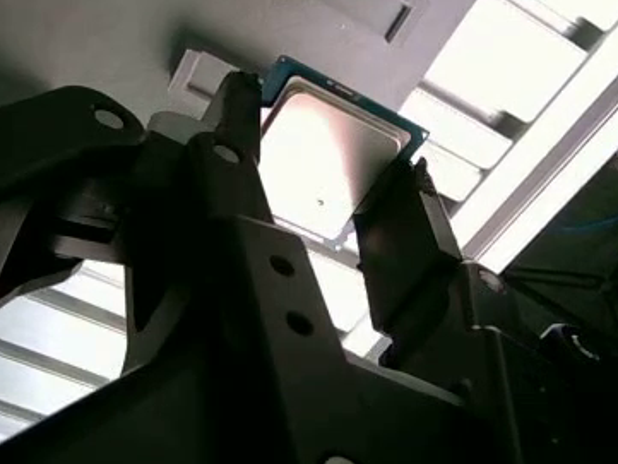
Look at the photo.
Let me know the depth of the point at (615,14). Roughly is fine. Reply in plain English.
Around 23 cm.
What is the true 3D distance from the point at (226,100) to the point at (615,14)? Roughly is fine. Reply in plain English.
Around 16 cm, point to point.
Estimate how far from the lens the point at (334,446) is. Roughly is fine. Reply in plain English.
Approximately 7 cm.
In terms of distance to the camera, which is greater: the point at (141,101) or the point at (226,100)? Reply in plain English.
My answer is the point at (141,101).
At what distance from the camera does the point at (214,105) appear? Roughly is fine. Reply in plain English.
13 cm or so.
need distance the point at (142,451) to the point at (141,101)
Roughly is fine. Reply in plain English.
They're about 18 cm apart.
